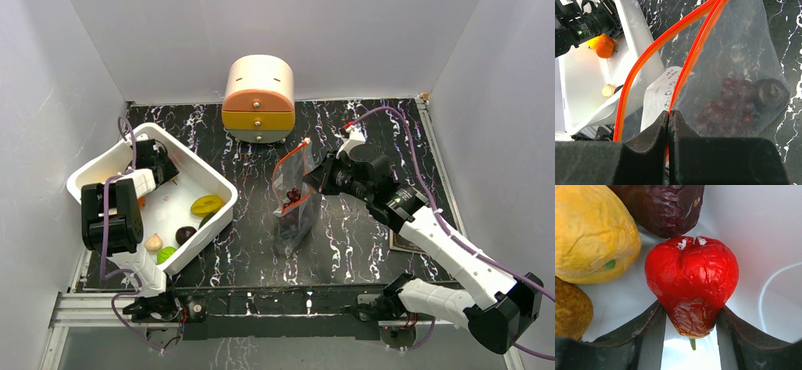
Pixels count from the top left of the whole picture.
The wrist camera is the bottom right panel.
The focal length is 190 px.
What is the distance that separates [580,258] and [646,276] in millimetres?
35

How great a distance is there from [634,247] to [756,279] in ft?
0.39

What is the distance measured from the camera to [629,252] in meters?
0.11

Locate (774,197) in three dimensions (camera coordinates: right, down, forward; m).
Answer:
(0.086, -0.072, 0.163)

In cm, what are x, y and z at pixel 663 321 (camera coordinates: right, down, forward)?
(-1.0, 3.1, 13.3)

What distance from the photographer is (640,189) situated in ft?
0.34

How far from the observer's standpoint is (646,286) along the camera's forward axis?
0.15 meters

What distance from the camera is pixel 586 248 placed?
0.09 metres

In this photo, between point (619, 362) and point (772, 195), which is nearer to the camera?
point (619, 362)

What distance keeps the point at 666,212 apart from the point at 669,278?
0.124ft

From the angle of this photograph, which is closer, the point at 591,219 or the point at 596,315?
the point at 591,219

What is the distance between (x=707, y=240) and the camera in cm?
11.3

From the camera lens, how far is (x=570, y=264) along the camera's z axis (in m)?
0.09

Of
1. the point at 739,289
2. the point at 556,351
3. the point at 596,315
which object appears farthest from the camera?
the point at 739,289

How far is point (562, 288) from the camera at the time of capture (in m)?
0.11

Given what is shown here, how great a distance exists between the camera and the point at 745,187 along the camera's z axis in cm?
16.1

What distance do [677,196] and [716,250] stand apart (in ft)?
0.12
